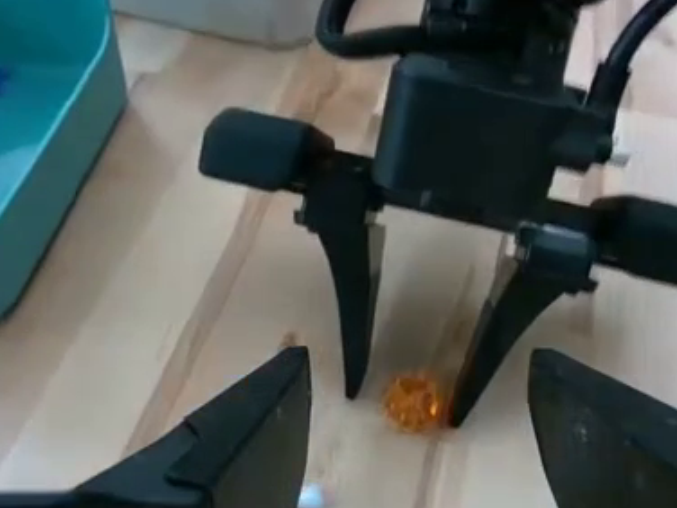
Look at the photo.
How much distance separates the camera from the spot at pixel x=56, y=152? (Unit: centimetres) -> 27.0
Could you check if the spot at pixel x=265, y=254 is closer to the camera than 12 cm? -> nope
In terms of distance to the camera, which is greater: the spot at pixel x=42, y=424 or the spot at pixel x=96, y=280? -> spot at pixel x=96, y=280
Depth to the spot at pixel x=164, y=281, please. (Unit: centimetres) -> 27.6
From the camera's point of view, is the spot at pixel x=665, y=310 more than 20 cm away? -> yep
How far is the spot at pixel x=42, y=424 from the spot at pixel x=665, y=310? (Unit: centimetres) -> 27.3
the depth at the spot at pixel x=508, y=164? (Unit: centimetres) -> 16.0
